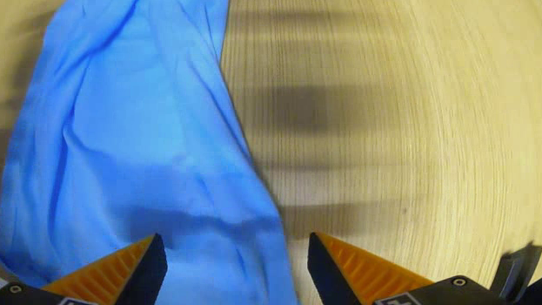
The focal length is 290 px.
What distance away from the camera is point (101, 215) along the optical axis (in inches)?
6.32

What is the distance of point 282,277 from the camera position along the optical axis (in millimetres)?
155

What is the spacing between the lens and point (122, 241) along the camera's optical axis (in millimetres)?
157

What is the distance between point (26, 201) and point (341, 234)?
241 mm

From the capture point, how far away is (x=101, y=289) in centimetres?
8.2

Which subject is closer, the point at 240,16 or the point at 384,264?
the point at 384,264

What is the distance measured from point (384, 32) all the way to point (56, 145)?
0.910 ft

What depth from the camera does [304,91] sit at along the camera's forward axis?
0.612 feet

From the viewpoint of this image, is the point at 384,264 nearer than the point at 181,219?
Yes

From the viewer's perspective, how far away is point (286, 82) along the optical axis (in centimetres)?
18.9

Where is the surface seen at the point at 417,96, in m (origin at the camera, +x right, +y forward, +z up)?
(0.108, 0.181, 0.043)

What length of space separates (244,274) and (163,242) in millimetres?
55

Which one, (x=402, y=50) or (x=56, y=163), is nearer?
(x=56, y=163)

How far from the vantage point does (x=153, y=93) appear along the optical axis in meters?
0.18

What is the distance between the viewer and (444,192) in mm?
167

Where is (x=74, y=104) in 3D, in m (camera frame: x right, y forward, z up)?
(-0.151, 0.173, 0.039)

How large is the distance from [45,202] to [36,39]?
22.2 cm

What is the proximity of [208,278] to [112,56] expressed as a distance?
0.20 metres

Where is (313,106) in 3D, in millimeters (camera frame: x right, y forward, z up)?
(29, 184, 34)

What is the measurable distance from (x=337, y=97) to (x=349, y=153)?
0.145 feet

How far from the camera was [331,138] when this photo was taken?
0.588ft
